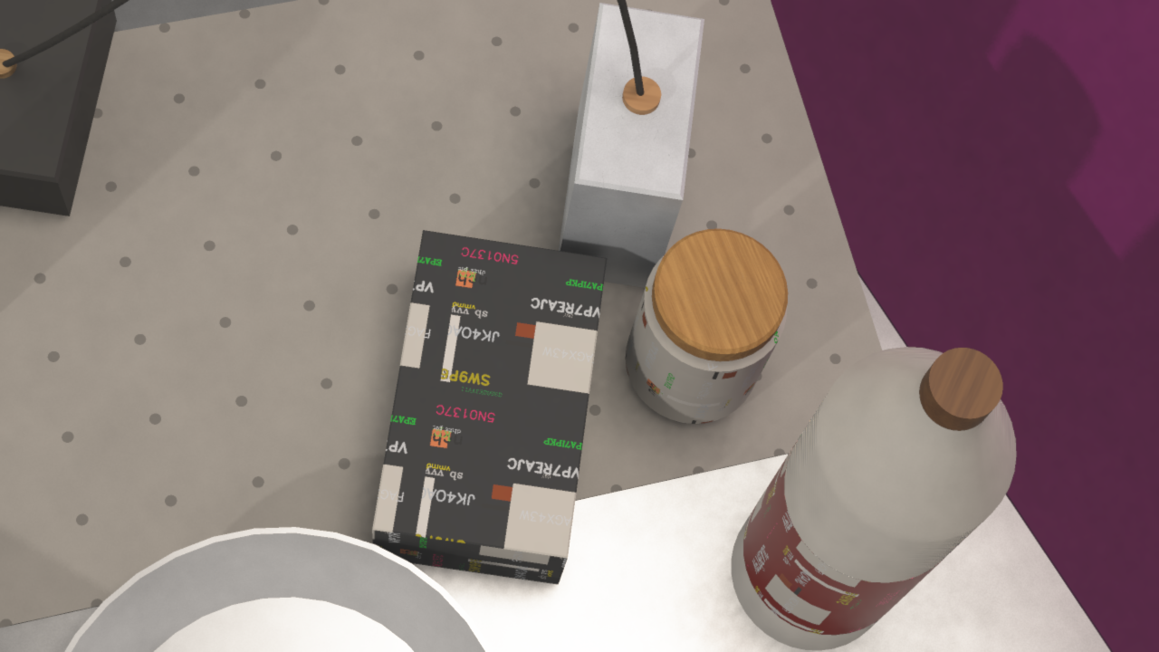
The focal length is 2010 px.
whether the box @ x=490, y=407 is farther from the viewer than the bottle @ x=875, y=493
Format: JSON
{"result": true}

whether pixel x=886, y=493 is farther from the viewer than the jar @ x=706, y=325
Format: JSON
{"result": false}

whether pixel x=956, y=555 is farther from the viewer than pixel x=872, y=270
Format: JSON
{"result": false}

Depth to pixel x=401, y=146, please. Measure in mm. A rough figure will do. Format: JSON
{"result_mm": 1157}

